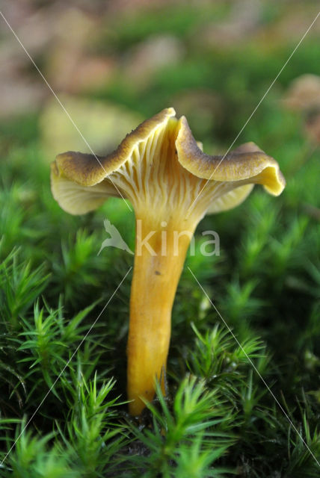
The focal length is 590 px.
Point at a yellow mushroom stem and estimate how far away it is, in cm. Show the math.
Position in the image: (152, 304)
Opposite edges: (136, 414), (164, 222)
Size in the image = √((164 - 136)² + (414 - 222)²) = 194 px
Physical size ≈ 4.0 cm
Distance = focal length × physical size / size in the image = 590 × 4.0 / 194 = 12.2 cm
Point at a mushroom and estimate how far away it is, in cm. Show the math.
Position in the image: (161, 219)
Opposite edges: (129, 410), (174, 112)
Size in the image = √((174 - 129)² + (410 - 112)²) = 301 px
Physical size ≈ 6.2 cm
Distance = focal length × physical size / size in the image = 590 × 6.2 / 301 = 12.2 cm
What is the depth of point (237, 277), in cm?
15.3
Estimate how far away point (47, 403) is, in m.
0.117
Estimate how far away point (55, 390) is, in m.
0.115
